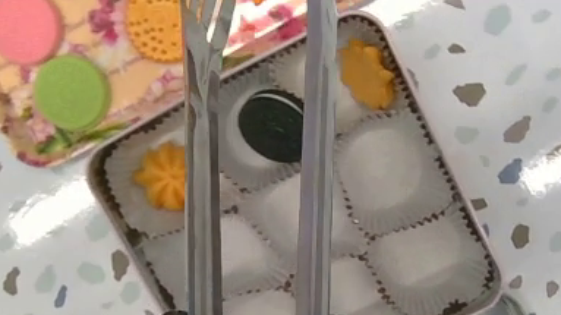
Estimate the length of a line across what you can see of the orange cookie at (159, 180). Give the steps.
Real span ≈ 3.9 cm
Opposite edges: (159, 144), (159, 208)
Apparent span = 208 − 144 = 64 px
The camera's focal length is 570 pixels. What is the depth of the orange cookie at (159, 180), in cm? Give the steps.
Distance = focal length × real span ÷ apparent span = 570 × 3.9 ÷ 64 = 34.7 cm
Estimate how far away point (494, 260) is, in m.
0.32
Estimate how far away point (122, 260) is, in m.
0.37
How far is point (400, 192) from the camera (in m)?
0.36
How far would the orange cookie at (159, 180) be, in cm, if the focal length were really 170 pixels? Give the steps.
Distance = focal length × real span ÷ apparent span = 170 × 3.9 ÷ 64 = 10.4 cm
